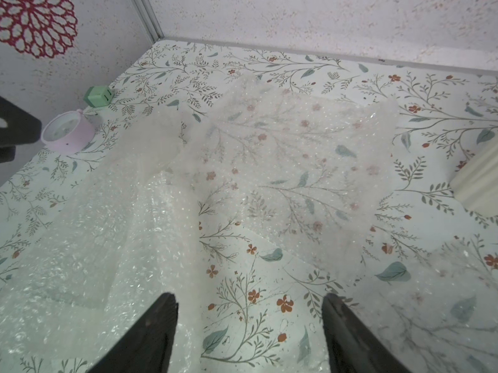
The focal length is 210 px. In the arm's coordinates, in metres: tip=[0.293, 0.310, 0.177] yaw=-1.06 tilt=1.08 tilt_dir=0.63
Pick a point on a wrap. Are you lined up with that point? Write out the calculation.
Wrap: at (166, 278)
Spot straight below the gripper: (282, 327)
Gap right in the image ≈ -0.099 m
Gap up in the image ≈ 0.032 m
Image right, in the arm's axes = (cos(yaw), sin(yaw)) = (cos(-1.06), sin(-1.06)) = (0.489, -0.872)
Image up, in the arm's axes = (-sin(yaw), cos(yaw)) = (0.872, 0.489)
Move = gap right × image right + gap up × image up = -0.099 × (0.489, -0.872) + 0.032 × (0.872, 0.489) = (-0.021, 0.102) m
New position = tip + move = (0.293, 0.310) + (-0.021, 0.102) = (0.272, 0.412) m
Length of the move = √((-0.021)² + 0.102²) = 0.104 m
Lined up (within 0.02 m)? 0.104 ≥ 0.02, so no
